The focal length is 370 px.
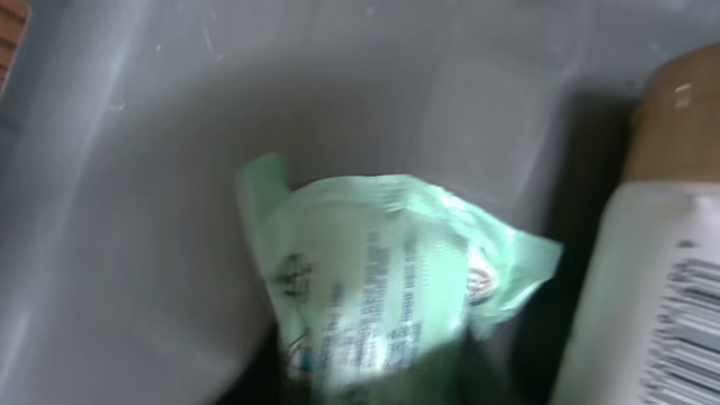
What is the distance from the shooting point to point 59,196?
0.357ft

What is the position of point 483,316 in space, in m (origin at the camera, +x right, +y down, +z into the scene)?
(0.028, 0.026, 0.085)

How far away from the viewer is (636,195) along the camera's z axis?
70mm

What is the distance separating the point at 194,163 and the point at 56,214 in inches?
1.74

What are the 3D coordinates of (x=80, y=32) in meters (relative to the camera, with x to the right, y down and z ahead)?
(-0.079, -0.048, 0.101)

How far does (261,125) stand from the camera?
0.109m

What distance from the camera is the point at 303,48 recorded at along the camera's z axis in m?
0.108

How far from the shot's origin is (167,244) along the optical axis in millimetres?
111

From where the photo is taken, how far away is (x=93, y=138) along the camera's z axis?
0.109 metres

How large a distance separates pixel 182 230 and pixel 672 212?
0.119 meters

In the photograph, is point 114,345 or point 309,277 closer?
point 309,277

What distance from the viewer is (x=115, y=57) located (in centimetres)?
10.8

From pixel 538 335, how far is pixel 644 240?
0.044 meters

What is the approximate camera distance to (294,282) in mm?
69

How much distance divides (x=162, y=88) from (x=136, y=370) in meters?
0.087

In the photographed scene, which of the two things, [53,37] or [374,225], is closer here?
[374,225]
